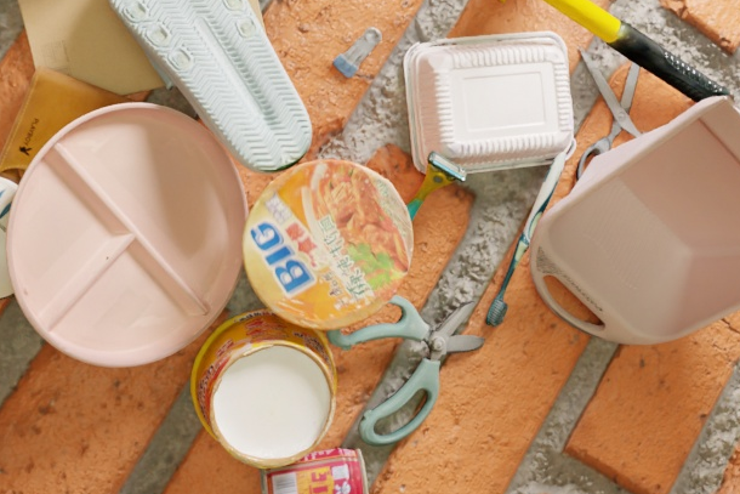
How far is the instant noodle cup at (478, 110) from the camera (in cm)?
110.9
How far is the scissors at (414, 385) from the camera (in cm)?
108.4
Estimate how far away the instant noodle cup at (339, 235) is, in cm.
102.8
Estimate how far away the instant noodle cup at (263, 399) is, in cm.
101.2
